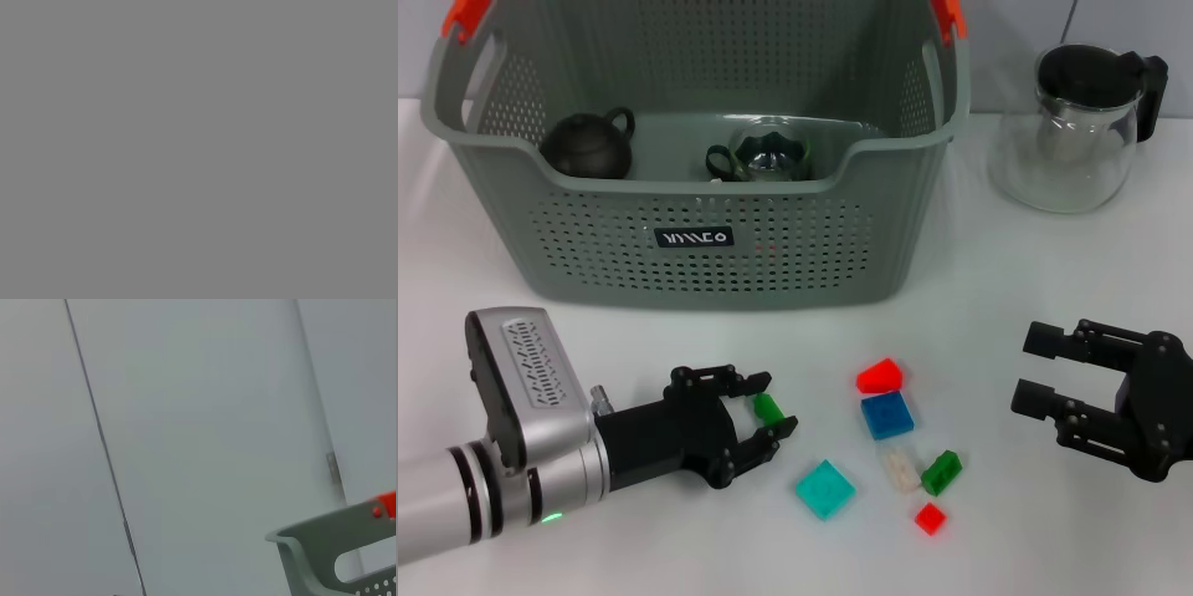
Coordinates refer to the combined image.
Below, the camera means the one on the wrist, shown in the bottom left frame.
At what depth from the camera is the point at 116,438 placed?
37.84 inches

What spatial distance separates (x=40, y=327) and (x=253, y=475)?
35.3 cm

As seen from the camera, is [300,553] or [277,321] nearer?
[300,553]

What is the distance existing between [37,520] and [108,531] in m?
0.095

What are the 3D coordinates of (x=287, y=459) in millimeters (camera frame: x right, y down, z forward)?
(129, 17, 1006)

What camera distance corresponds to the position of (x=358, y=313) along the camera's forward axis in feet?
2.926

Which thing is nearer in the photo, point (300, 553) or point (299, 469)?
point (300, 553)

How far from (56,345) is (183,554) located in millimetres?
332

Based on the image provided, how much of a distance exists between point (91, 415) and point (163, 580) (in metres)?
0.247

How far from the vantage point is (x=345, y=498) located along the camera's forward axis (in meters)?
1.006

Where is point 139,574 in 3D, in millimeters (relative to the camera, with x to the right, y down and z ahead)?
(-80, 175, 958)

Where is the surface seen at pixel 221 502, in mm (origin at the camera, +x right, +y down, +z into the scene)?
(34, 78, 986)

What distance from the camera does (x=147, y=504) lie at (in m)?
0.966

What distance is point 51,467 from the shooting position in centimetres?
94.2

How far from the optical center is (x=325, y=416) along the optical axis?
3.298ft

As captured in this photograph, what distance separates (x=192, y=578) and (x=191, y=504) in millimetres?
102

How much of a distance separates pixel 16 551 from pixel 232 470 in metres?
0.313

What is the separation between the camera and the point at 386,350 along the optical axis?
86.0 cm

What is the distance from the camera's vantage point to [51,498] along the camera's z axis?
37.00 inches

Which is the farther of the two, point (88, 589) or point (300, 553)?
point (88, 589)

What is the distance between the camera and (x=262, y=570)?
99.2 cm
